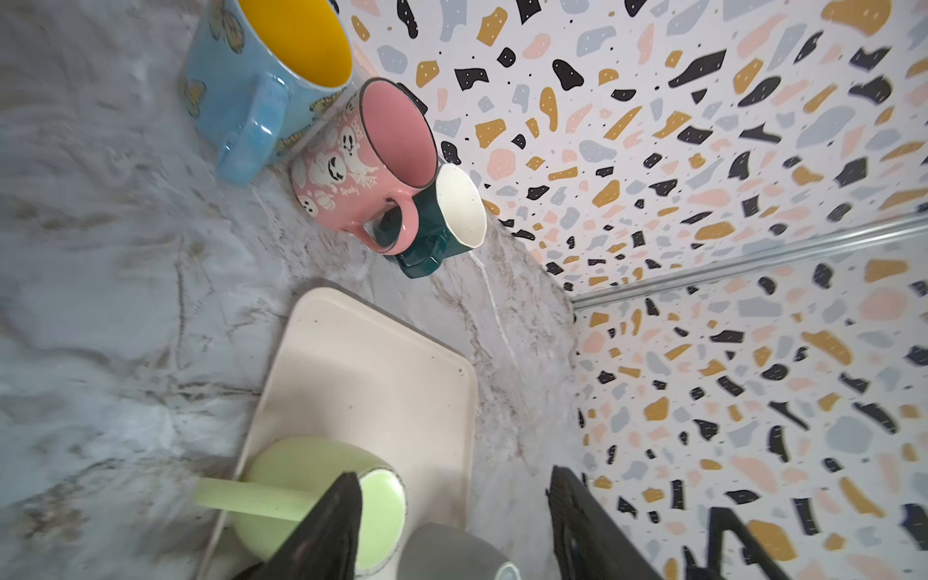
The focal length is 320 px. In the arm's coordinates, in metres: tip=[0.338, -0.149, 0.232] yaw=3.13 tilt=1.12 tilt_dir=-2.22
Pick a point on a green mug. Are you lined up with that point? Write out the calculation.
Green mug: pixel (291, 467)
Going straight down, the gripper lands at: (205, 458)
Offset right in the picture ~ 0.034 m
Offset up in the picture ~ -0.005 m
Picture right, in the arm's axes = (cos(yaw), sin(yaw)) = (cos(3.13), sin(3.13)) = (-1.000, 0.012)
Picture up, in the arm's axes = (-sin(yaw), cos(yaw)) = (-0.012, -1.000)
Move = offset right * picture right + offset up * picture up = 0.034 * (-1.000, 0.012) + (-0.005) * (-0.012, -1.000) = (-0.034, 0.005) m
Target = tip + move = (0.338, -0.149) + (-0.034, 0.005) = (0.304, -0.144) m
Distance to move = sqrt((-0.034)**2 + 0.005**2) = 0.034 m
Lined up (within 0.02 m)? 0.034 >= 0.02, so no
